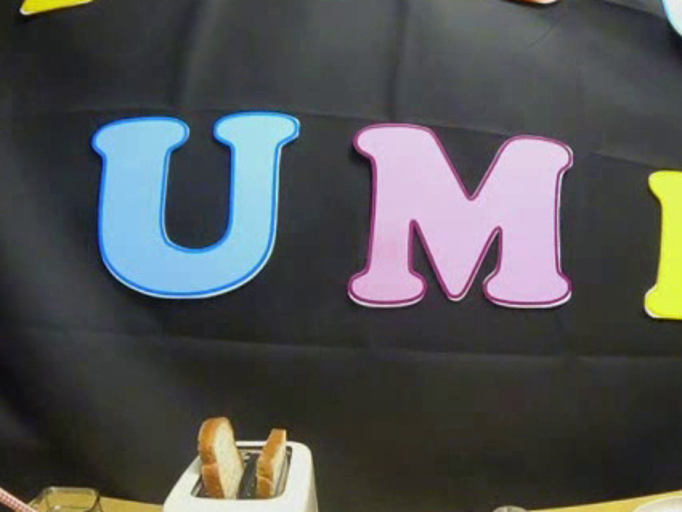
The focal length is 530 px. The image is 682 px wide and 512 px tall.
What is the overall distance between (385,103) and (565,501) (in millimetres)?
784

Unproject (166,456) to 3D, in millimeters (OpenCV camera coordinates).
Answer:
(-262, 314, 673)

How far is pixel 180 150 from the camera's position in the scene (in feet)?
2.390

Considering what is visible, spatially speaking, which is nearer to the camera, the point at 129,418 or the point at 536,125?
the point at 129,418

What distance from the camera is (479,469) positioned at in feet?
2.316

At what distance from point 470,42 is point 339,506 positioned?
0.860 m

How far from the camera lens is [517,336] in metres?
0.737

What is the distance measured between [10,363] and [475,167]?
0.777 m

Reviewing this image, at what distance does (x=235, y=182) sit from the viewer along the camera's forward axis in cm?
72.8

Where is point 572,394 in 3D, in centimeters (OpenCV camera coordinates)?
(35.7, 24.4, 73.6)

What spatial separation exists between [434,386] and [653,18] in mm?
952

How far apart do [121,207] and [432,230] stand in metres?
0.449

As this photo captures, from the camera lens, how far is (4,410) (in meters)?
0.658

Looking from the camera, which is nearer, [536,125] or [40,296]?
[40,296]

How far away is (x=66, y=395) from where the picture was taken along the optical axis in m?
0.669

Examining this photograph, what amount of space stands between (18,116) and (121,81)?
18.8cm

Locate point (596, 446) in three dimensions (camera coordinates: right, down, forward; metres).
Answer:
(0.410, 0.354, 0.730)

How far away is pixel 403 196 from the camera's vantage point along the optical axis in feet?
2.440

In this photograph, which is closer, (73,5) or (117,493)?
(117,493)

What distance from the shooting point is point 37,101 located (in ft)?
2.354

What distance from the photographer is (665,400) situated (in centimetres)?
75.5
